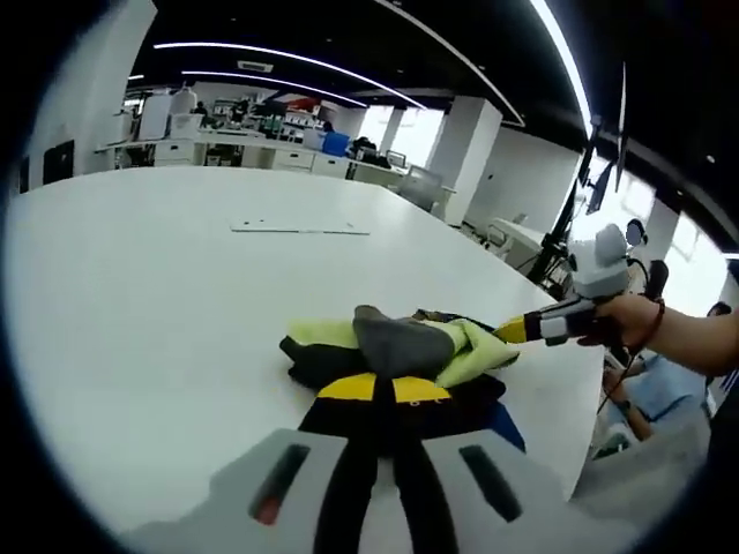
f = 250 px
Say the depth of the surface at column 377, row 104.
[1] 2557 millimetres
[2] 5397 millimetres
2

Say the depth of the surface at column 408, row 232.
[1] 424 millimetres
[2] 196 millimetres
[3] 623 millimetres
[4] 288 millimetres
3

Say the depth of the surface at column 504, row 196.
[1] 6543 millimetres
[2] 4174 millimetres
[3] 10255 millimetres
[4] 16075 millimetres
2

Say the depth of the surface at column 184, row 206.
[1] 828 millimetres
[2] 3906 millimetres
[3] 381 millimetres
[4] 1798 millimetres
3

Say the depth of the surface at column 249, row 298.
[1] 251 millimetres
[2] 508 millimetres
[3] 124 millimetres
1

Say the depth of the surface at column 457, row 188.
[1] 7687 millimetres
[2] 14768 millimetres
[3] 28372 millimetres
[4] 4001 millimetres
4

